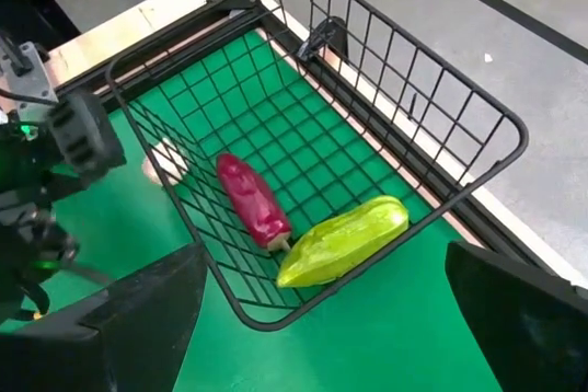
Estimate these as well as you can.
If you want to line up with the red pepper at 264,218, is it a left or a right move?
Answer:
Left.
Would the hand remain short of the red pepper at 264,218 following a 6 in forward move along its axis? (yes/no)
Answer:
Yes.
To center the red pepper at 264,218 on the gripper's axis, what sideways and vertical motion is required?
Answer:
1.7 in left, 3.2 in down.
